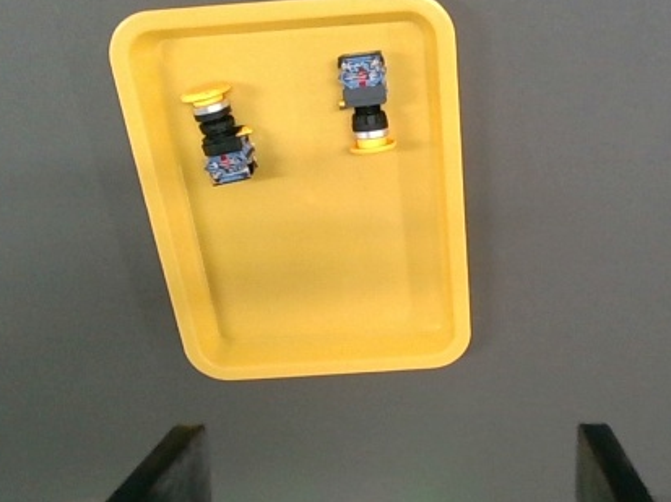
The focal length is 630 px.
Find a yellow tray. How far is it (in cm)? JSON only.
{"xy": [322, 263], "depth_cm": 58.3}
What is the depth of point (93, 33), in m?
0.505
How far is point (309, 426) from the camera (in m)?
0.656
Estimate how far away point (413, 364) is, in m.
0.595
